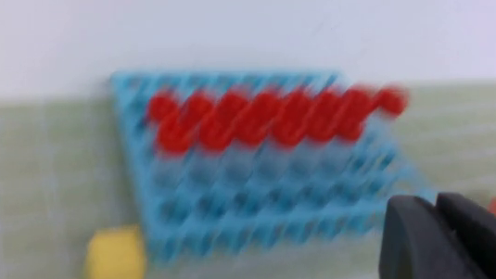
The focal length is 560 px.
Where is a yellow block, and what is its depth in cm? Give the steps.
Location: (116, 256)
Edge pixels: (86, 268), (146, 262)
Span in pixels = sqrt((146 - 86)^2 + (268 - 262)^2) = 60 px
Actual span ≈ 4.3 cm
Distance from the camera = focal length * actual span / span in pixels = 560 * 4.3 / 60 = 40.1 cm
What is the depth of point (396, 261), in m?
0.105
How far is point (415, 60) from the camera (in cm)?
69.4
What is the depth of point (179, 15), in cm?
54.9
